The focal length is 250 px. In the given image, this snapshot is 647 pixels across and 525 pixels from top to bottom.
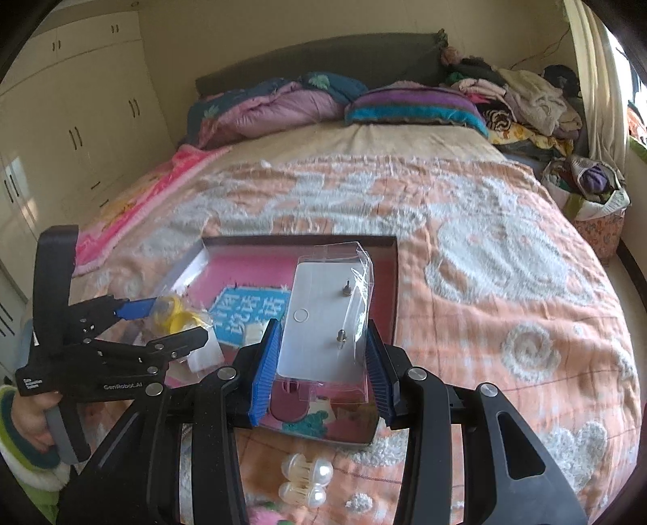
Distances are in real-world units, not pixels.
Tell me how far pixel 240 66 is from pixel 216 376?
237.4 centimetres

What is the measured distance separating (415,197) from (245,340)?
0.366m

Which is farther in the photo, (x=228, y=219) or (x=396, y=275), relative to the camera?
(x=228, y=219)

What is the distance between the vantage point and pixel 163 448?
4.2 cm

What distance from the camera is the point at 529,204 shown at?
1.133ft

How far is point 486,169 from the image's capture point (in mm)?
451

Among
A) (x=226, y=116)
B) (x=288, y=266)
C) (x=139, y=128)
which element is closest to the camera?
(x=288, y=266)

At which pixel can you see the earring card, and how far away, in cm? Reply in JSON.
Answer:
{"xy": [320, 323], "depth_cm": 11.5}

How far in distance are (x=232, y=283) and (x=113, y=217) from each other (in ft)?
2.855

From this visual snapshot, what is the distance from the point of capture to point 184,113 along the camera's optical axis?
201.5 centimetres

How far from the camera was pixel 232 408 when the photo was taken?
0.063 meters

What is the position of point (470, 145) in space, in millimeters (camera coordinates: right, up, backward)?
(473, 380, -617)

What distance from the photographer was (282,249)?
0.336m

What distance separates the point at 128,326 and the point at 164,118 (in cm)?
294.9

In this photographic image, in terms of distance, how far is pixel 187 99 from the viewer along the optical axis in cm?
190.1

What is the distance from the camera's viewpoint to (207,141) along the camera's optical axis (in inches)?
44.64

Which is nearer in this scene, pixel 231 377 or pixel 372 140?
pixel 231 377

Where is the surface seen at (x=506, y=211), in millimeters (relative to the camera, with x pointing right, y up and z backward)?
(323, 93, -338)
